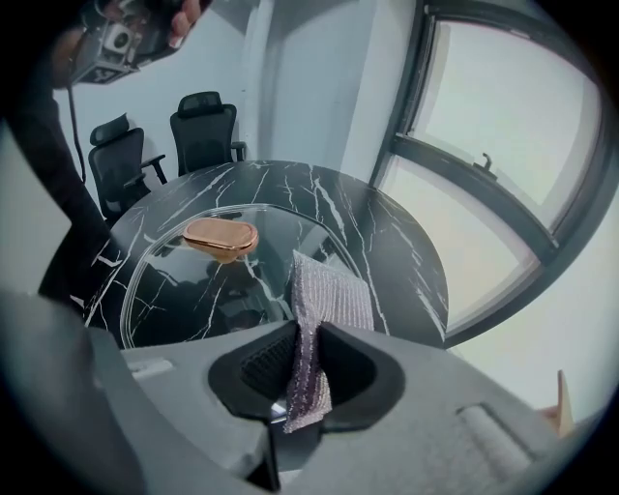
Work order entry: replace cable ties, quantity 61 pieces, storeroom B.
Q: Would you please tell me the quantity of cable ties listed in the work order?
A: 61 pieces
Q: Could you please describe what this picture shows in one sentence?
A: A wide-angle view shows a gripper holding a shiny, ribbed strip of material over a round, dark, marble-patterned table, with office chairs and a window in the background.
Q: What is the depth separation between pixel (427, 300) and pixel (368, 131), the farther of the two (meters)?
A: That's about 0.316 m.
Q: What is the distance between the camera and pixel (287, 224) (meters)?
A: It's about 0.251 m away.
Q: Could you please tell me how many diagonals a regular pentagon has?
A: A regular pentagon has five diagonals.
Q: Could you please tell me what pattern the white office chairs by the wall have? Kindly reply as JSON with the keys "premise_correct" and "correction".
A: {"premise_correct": false, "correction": "The office chairs by the wall are black, not white."}
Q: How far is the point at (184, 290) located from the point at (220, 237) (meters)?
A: It's about 0.098 m.
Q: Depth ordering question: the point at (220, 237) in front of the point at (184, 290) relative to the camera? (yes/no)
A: yes
